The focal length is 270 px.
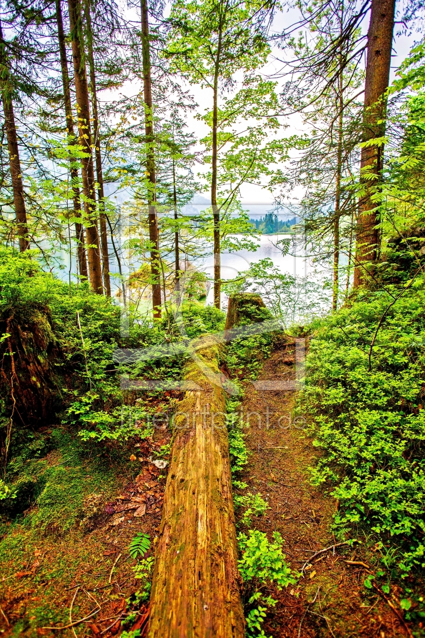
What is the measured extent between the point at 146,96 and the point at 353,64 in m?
9.65

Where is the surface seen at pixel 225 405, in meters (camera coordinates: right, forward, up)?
(0.20, 4.30, -1.38)

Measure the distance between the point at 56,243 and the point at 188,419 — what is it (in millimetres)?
6827

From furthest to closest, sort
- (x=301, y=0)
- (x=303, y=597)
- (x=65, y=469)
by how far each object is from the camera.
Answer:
(x=301, y=0) → (x=65, y=469) → (x=303, y=597)

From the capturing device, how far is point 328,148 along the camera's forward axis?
5.98m

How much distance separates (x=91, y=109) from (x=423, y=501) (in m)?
12.5

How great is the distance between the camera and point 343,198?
575cm

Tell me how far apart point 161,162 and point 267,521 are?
10.5 meters

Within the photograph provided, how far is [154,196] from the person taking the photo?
24.3 feet

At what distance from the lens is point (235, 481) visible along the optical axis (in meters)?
3.17

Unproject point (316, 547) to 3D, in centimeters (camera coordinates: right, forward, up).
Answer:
(96, 251, -212)

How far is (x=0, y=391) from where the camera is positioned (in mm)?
3002

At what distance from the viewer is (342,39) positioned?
232 inches

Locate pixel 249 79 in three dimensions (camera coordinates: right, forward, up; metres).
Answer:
(1.37, 9.95, 8.81)

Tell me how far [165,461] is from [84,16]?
305 inches

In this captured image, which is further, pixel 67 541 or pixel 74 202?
pixel 74 202

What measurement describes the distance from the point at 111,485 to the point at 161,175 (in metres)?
11.5

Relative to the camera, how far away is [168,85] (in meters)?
9.31

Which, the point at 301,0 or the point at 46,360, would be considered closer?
the point at 46,360

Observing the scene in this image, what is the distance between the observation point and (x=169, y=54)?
28.6 ft

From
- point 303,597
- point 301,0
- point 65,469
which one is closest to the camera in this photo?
point 303,597

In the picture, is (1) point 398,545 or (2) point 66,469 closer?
(1) point 398,545

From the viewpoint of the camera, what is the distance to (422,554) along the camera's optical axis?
204 centimetres
